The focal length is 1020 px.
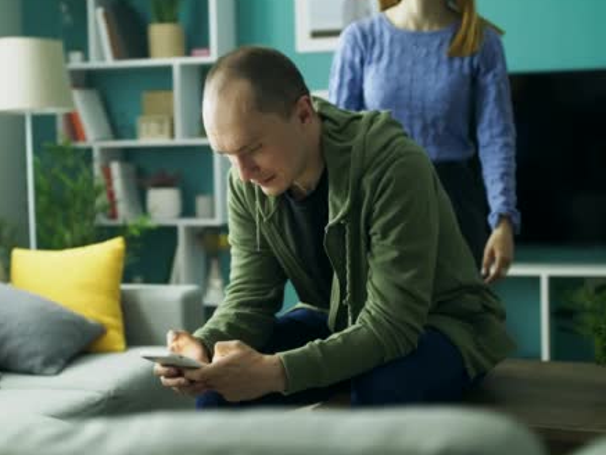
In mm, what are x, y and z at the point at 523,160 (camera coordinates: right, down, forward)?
(920, -281, 4294)

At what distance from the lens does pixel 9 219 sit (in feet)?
16.0

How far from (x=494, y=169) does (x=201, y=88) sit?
99.5 inches

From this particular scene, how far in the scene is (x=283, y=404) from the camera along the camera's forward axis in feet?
6.35

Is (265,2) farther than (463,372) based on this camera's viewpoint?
Yes

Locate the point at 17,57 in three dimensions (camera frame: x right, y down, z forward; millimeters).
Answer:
(-1061, -631, 3748)

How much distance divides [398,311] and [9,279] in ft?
6.73

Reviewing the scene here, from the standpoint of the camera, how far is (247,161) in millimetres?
1778

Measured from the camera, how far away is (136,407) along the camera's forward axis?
275cm

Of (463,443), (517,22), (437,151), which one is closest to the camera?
(463,443)

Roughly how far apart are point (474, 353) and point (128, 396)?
45.9 inches

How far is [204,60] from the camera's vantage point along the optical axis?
4.48 metres

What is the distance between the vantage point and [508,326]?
452 cm

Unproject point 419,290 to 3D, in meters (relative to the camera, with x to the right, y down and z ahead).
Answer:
(0.20, 0.11, 1.79)

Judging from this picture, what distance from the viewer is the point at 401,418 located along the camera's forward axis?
0.49 m

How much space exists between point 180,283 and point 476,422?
423cm

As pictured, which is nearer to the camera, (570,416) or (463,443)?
(463,443)

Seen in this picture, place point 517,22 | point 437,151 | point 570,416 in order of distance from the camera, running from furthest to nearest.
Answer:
point 517,22 → point 437,151 → point 570,416

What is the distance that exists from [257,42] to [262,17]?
116mm

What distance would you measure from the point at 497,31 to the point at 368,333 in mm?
1100

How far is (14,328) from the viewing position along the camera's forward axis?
108 inches

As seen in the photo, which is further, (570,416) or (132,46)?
(132,46)

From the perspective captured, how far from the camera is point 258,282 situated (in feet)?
6.70
